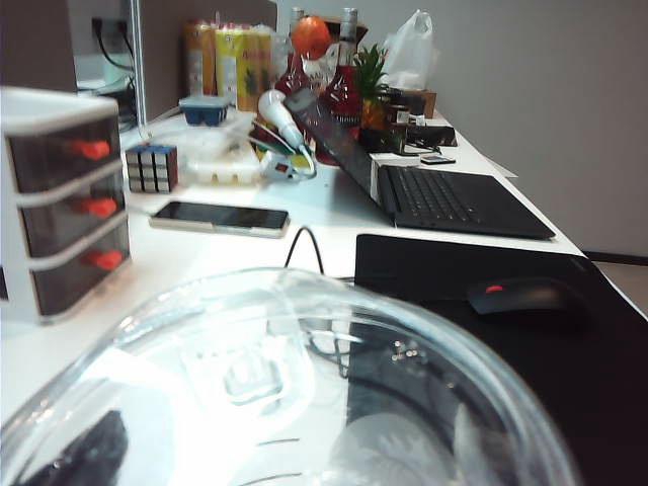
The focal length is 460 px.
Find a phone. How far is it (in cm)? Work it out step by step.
Location: (253, 222)
Endpoints: (156, 213), (288, 224)
Size in pixels = √((288 − 156)² + (224 − 213)²) = 132 px
Physical size ≈ 16.3 cm
Depth = focal length × physical size ÷ size in pixels = 460 × 16.3 ÷ 132 = 56.8 cm
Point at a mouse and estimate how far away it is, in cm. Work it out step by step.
Location: (520, 294)
Endpoints: (467, 296), (581, 296)
Size in pixels = 581 − 467 = 114 px
Physical size ≈ 10.2 cm
Depth = focal length × physical size ÷ size in pixels = 460 × 10.2 ÷ 114 = 41.2 cm
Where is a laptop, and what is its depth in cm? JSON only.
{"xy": [419, 197], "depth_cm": 71.4}
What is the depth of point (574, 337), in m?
0.402
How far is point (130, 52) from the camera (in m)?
1.185
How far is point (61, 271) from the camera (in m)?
0.360
